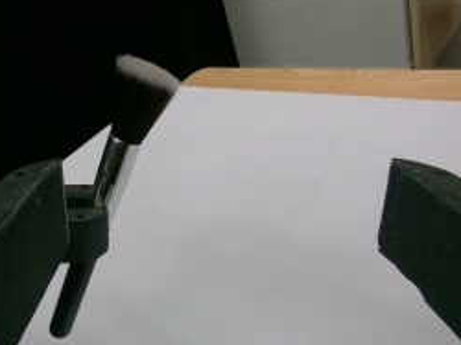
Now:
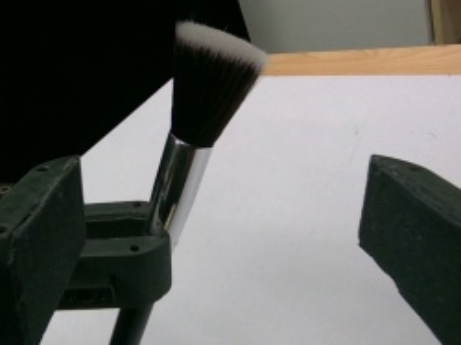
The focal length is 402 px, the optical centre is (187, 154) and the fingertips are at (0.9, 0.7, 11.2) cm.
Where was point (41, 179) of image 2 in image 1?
[17, 185]
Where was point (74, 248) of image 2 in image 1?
[54, 253]
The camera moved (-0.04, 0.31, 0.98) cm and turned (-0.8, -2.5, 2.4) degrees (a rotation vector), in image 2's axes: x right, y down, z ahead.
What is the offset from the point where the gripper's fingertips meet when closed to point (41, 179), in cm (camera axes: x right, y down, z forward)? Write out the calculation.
In image 1: (17, 185)
Lens distortion: small
Corrected for the turn = (17, 185) rotated by (0.8, 2.5, -2.4) degrees = (39, 185)
Shift in y = 185 - 179 = 6 px, too small to triangulate
Depth ≈ 8.8 cm
Right of the camera = (x - centre x) * depth / focal length = (41 - 187) * 8.8 / 402 = -3.2 cm
Down from the camera = (y - centre y) * depth / focal length = (179 - 154) * 8.8 / 402 = 0.5 cm
From the fingertips = (right, down, depth) - fingertips = (-3.2, 0.5, 8.8) - (0.9, 0.7, 11.2) = (-4.1, -0.2, -2.4) cm
Would the fingertips close on that exact spot? maybe
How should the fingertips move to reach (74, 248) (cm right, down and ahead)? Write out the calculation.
In image 1: (54, 253)
Lens distortion: small
Corrected for the turn = (54, 253) rotated by (0.8, 2.5, -2.4) degrees = (78, 251)
Shift in x = 78 - 74 = 4 px, too small to triangulate
Depth ≈ 9.3 cm
Right of the camera = (x - centre x) * depth / focal length = (74 - 187) * 9.3 / 402 = -2.6 cm
Down from the camera = (y - centre y) * depth / focal length = (248 - 154) * 9.3 / 402 = 2.2 cm
From the fingertips = (right, down, depth) - fingertips = (-2.6, 2.2, 9.3) - (0.9, 0.7, 11.2) = (-3.5, 1.5, -1.9) cm
Would the fingertips close on that exact spot? maybe
